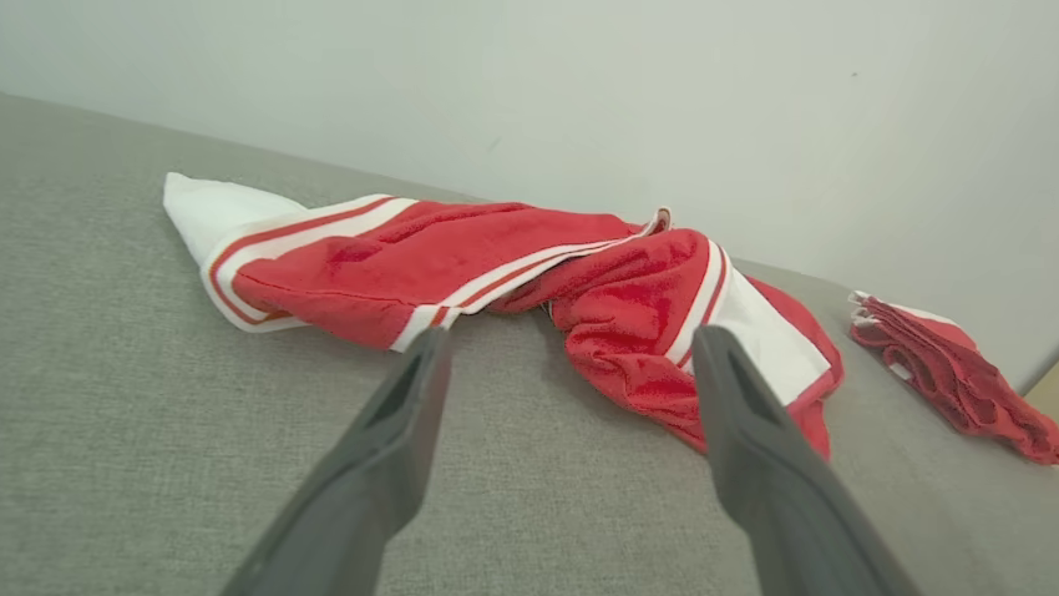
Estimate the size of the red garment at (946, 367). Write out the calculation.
Actual span: about 20.2 cm
Edges: (861, 293), (1056, 464)
Apparent span = sqrt((1056 - 861)^2 + (464 - 293)^2) = 259 px
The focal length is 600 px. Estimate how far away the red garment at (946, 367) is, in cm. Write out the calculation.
Distance = focal length * actual span / apparent span = 600 * 20.2 / 259 = 46.8 cm
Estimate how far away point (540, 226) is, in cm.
32.1
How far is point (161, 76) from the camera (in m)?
0.50
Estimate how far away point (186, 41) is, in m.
0.49
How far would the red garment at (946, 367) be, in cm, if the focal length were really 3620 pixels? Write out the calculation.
Distance = focal length * actual span / apparent span = 3620 * 20.2 / 259 = 282.3 cm
